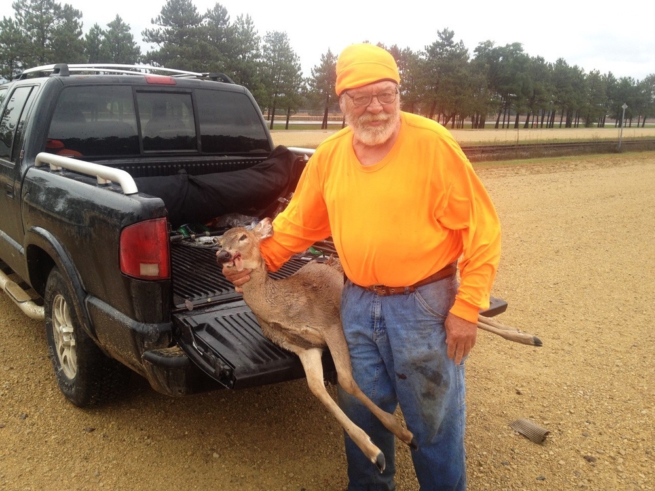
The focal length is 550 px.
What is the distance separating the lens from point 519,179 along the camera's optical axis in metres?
16.8

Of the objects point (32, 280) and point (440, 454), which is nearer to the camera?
point (440, 454)

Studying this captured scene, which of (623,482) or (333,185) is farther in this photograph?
(623,482)

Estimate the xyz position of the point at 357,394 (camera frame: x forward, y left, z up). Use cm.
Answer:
(274, -15, -74)

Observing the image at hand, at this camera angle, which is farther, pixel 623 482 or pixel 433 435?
pixel 623 482

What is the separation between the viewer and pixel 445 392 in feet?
8.39

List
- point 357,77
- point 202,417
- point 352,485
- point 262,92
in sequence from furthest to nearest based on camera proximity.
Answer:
1. point 262,92
2. point 202,417
3. point 352,485
4. point 357,77

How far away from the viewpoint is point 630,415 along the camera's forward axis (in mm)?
3943

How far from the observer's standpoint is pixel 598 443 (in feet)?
11.8

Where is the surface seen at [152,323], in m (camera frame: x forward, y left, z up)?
(3.00, 0.95, -0.42)

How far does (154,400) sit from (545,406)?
2848mm

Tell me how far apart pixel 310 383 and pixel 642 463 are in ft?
7.29

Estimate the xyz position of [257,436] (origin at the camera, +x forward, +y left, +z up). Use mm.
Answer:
(3641, 459, -1257)

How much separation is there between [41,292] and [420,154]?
3.31m

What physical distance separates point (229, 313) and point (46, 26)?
56022mm

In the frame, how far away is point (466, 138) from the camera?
4084cm

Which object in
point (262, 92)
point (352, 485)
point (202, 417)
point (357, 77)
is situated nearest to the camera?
point (357, 77)

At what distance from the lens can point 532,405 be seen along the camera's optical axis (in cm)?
406

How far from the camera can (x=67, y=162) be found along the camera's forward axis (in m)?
3.58

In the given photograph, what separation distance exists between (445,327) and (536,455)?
5.08ft

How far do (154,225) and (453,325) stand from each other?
1.60 m

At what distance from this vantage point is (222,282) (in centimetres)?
365

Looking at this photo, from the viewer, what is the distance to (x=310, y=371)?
2.81m
